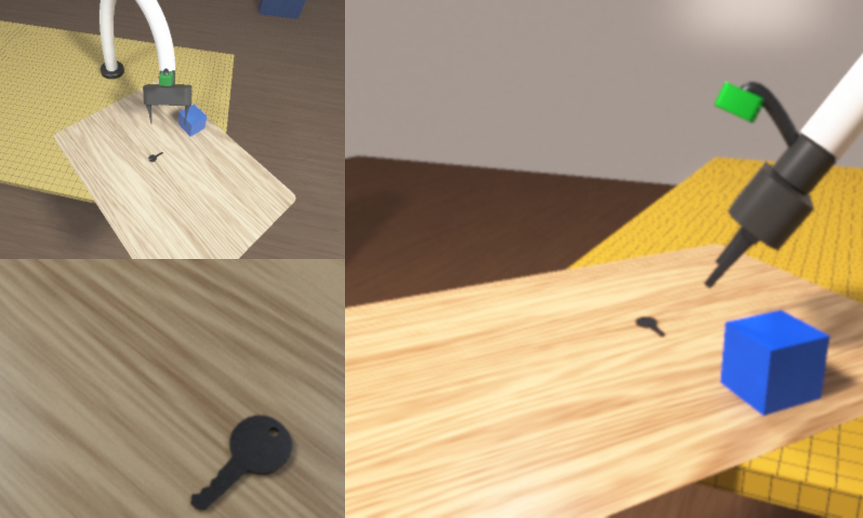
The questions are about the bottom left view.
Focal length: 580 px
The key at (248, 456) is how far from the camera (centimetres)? 23.9
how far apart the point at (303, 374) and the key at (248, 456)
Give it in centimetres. 4.6
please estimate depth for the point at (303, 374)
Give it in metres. 0.256
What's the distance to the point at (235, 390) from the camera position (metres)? 0.254
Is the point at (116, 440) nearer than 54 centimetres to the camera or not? yes
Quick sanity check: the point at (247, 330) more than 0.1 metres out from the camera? yes
